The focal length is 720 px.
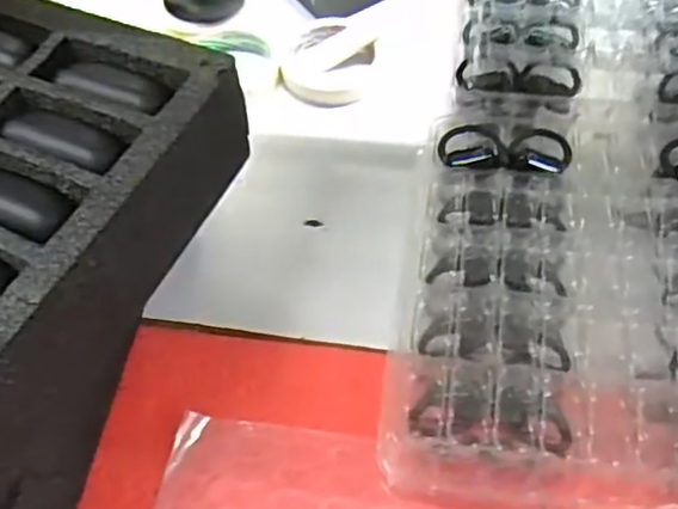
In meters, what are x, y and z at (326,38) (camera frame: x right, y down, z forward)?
(-0.012, -0.202, 0.676)

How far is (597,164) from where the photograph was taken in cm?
49.1

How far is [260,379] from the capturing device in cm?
48.4

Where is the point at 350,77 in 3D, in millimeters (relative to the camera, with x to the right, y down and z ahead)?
(10, -161, 656)

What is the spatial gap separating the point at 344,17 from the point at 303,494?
0.446m

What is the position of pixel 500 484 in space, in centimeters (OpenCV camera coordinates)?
(8.5, 12.1, 37.9)

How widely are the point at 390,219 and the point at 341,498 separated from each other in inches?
8.12

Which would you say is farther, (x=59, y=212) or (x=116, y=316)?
(x=116, y=316)

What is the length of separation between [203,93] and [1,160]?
0.387 feet

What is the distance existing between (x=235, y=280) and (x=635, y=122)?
0.321 meters

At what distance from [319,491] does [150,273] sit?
0.168 m

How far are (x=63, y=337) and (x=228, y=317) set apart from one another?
168 mm

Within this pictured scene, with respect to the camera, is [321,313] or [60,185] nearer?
[60,185]

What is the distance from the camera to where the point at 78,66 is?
17.74 inches

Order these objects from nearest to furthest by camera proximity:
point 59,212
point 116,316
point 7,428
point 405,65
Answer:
point 7,428 → point 59,212 → point 116,316 → point 405,65

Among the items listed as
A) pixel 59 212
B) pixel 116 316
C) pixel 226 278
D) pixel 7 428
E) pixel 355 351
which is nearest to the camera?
pixel 7 428

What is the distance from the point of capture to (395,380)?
0.414 m

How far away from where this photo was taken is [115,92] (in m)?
0.438

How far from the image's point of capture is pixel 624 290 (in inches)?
16.98

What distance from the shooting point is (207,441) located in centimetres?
45.7

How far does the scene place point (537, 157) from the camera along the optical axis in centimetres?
48.5

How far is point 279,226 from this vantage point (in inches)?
22.23
